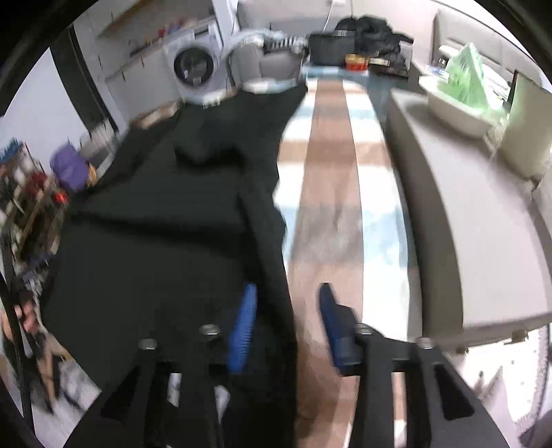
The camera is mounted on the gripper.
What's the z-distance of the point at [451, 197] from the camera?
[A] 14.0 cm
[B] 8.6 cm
[A]
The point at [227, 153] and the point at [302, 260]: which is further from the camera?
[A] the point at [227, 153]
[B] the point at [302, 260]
[A]
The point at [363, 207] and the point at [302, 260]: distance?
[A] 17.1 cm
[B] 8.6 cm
[B]
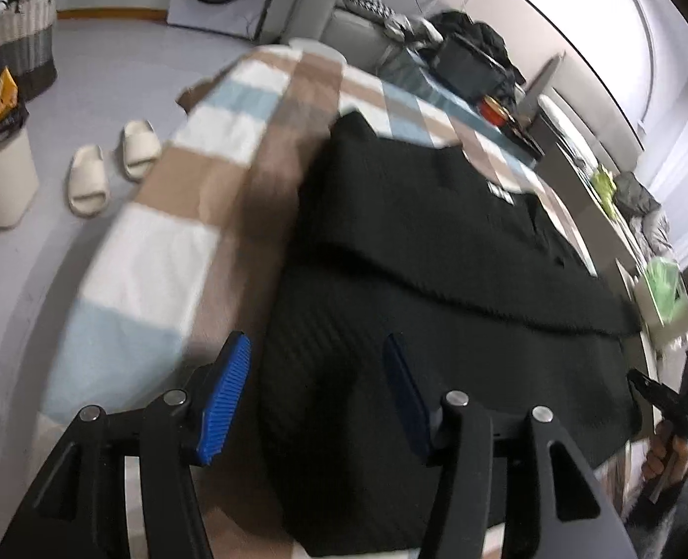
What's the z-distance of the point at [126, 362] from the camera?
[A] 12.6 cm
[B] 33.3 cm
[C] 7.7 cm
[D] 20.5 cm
[A]
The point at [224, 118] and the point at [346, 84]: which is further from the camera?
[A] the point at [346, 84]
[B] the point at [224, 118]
[A]
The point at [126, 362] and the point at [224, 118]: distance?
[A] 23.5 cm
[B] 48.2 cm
[A]
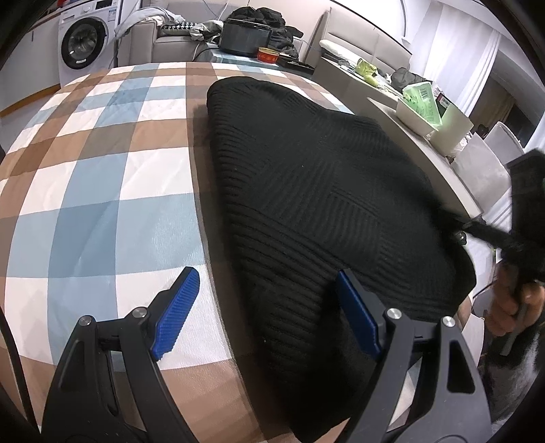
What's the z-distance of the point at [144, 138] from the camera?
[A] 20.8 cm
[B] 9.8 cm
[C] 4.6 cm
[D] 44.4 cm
[A]
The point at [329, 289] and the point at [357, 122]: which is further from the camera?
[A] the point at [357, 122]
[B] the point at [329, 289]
[A]
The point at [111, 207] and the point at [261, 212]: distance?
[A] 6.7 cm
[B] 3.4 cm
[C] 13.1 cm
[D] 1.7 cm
[C]
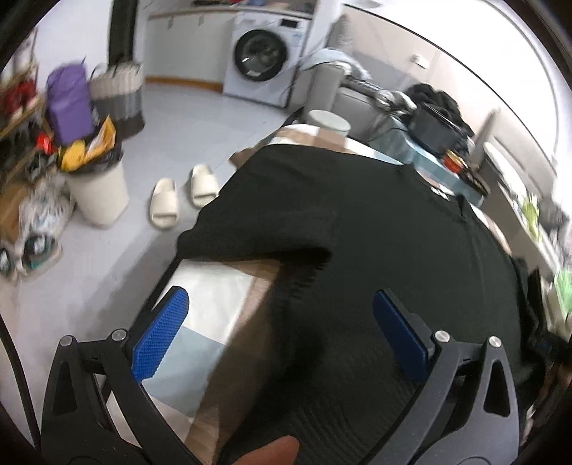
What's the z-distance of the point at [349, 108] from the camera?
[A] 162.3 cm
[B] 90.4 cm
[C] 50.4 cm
[A]
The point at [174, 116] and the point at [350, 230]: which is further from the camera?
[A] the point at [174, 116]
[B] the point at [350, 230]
[A]
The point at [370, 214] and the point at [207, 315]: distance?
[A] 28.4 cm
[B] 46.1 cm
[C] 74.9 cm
[A]
